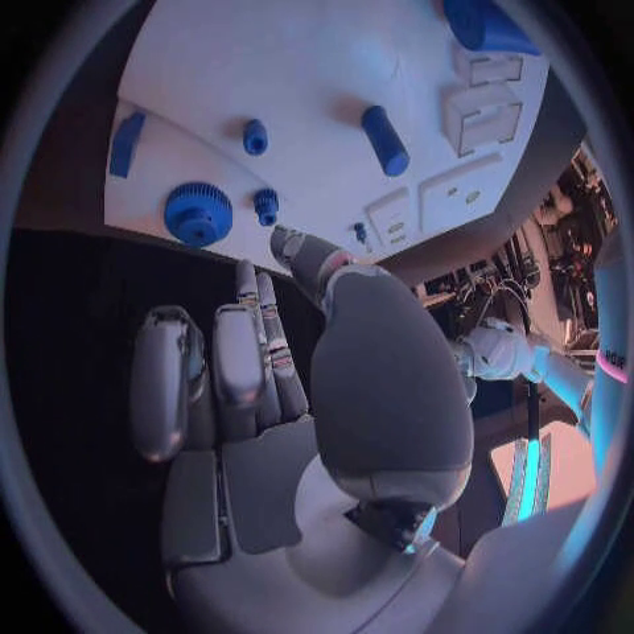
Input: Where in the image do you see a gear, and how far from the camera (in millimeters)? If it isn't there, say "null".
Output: x=200, y=215, 114 mm
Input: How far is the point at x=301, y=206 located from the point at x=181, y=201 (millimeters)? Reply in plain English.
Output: The straight-line distance between the point at x=301, y=206 and the point at x=181, y=201 is 105 mm.
